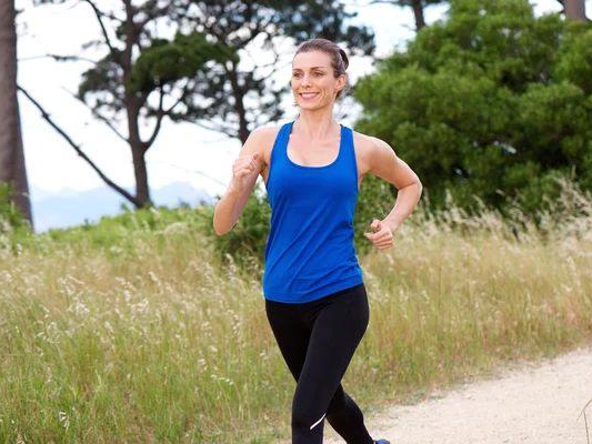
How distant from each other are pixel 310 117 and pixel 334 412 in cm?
135

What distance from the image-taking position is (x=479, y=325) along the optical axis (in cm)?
716

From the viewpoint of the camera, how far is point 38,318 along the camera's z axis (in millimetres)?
6501

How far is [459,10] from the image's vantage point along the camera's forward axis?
15.7m

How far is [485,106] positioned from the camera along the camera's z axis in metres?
14.1

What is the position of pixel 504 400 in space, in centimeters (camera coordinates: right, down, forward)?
(156, 133, 604)

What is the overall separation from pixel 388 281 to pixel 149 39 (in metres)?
14.9

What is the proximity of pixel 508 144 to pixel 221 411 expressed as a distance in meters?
10.4

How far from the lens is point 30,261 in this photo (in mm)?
9160

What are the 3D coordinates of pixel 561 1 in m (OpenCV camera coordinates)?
(6.30, -5.23, 19.19)

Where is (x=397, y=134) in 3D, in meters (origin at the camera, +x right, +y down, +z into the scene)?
(1.75, -1.51, 14.03)

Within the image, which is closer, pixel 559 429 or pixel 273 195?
pixel 273 195

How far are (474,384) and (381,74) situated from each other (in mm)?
9570

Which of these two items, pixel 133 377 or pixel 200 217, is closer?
pixel 133 377

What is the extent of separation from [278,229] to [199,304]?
12.8ft

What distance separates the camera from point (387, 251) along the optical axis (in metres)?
9.50

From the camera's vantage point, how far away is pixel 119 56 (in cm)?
2145

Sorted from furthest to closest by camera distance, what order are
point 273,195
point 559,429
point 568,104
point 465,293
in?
point 568,104, point 465,293, point 559,429, point 273,195

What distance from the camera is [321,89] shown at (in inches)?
135

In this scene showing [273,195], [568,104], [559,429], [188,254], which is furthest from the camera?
[568,104]

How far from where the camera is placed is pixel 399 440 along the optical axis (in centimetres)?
525

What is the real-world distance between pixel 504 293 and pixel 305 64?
5276 mm

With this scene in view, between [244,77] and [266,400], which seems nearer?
[266,400]
